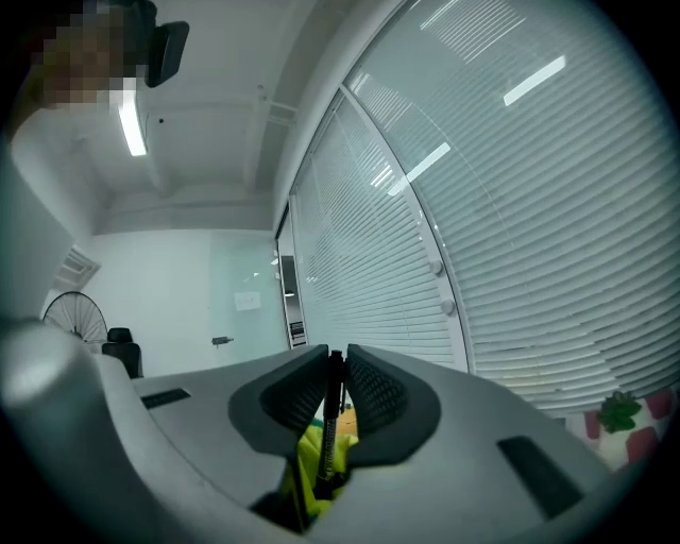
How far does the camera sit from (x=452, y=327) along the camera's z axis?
0.32 metres

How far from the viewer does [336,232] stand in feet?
2.63

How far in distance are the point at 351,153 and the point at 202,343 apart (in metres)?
2.06

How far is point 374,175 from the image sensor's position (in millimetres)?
547

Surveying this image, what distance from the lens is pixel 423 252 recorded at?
1.337ft

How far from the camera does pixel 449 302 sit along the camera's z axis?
317mm

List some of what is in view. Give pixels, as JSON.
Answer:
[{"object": "black pen", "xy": [332, 415]}]

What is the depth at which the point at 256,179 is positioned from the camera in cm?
213.9

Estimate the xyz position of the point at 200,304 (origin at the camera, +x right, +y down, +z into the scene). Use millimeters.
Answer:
(-1515, 386, 1374)

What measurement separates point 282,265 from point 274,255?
0.560 feet

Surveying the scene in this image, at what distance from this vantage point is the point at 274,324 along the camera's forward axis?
1.70 m

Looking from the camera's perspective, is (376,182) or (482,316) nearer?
(482,316)

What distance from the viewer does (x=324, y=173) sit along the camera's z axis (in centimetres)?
90.9

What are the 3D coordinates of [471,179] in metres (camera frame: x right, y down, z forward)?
(0.301, -0.208, 0.284)

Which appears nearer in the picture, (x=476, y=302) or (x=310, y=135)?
(x=476, y=302)

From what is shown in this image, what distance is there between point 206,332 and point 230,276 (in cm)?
66.1

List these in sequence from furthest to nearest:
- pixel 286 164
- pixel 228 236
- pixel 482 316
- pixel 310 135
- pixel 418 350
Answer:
1. pixel 228 236
2. pixel 286 164
3. pixel 310 135
4. pixel 418 350
5. pixel 482 316

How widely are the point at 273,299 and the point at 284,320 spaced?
0.919 feet
